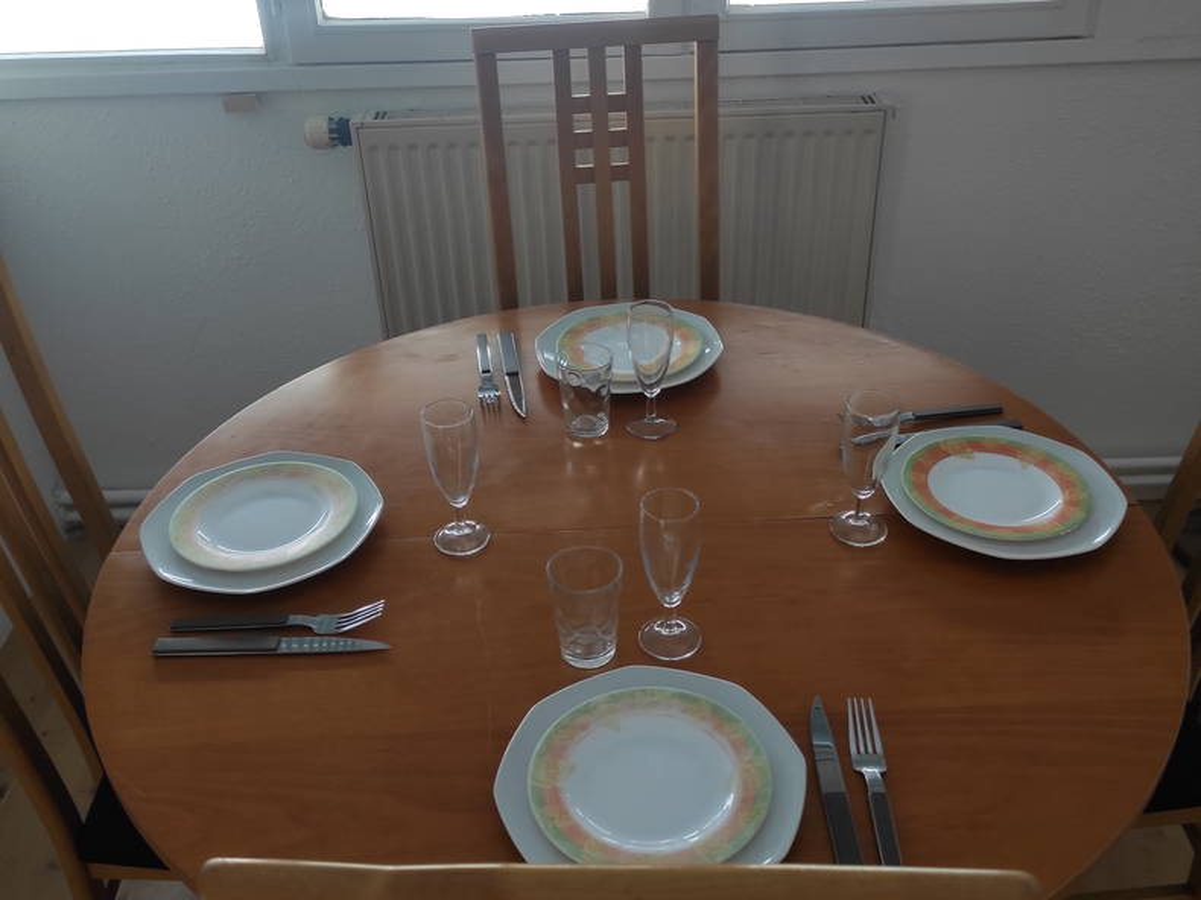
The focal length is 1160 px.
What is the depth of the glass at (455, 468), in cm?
120.6
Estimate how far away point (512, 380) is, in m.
1.515
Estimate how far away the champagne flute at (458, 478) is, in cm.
120.6
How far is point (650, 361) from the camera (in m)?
1.338
